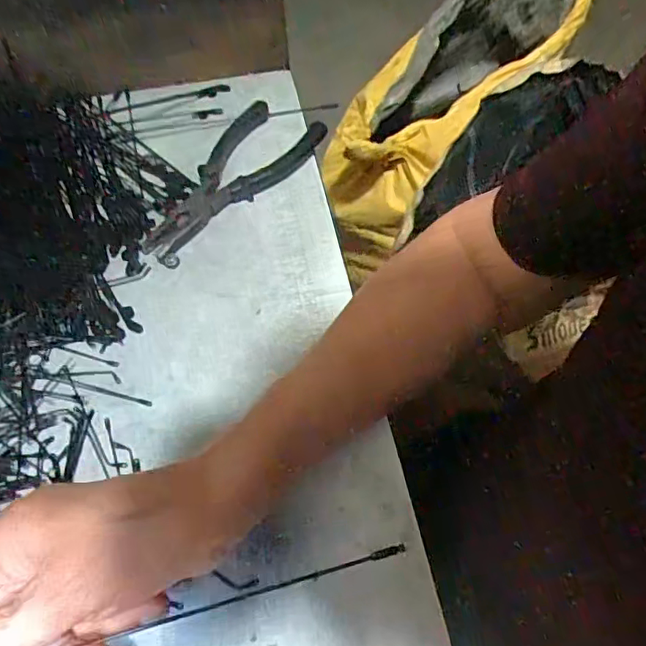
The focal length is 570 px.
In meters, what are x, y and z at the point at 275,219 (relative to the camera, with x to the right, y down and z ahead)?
(-0.037, -0.082, 0.449)

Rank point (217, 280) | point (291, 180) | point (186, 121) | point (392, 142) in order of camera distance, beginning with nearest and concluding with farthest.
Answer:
point (217, 280) → point (291, 180) → point (186, 121) → point (392, 142)

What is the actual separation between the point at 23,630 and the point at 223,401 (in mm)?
168

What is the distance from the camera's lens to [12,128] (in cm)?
47.0

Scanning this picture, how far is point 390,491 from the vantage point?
12.27 inches

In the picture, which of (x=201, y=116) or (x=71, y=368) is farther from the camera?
(x=201, y=116)

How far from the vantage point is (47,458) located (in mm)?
337

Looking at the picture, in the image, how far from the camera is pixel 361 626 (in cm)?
28.0

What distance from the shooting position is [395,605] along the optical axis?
0.933 ft

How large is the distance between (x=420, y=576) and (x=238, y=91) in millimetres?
460

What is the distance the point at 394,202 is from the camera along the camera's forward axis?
918 millimetres

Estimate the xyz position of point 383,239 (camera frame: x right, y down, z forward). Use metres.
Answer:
(0.104, -0.143, 0.976)

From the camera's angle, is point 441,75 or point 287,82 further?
point 441,75

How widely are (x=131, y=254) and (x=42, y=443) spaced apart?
154mm

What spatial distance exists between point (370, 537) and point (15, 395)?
23.8cm

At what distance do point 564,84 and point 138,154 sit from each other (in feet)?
1.771

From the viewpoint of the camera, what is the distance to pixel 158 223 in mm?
447

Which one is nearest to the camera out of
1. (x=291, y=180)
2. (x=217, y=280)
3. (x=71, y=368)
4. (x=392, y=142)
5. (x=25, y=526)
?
(x=25, y=526)

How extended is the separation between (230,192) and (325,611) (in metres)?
0.311

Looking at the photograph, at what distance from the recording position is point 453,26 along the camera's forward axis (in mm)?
905

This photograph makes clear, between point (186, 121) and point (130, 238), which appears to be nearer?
point (130, 238)

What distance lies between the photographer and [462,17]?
0.900 metres

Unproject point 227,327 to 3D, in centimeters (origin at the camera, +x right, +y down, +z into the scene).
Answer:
(-6.5, 0.3, 38.8)
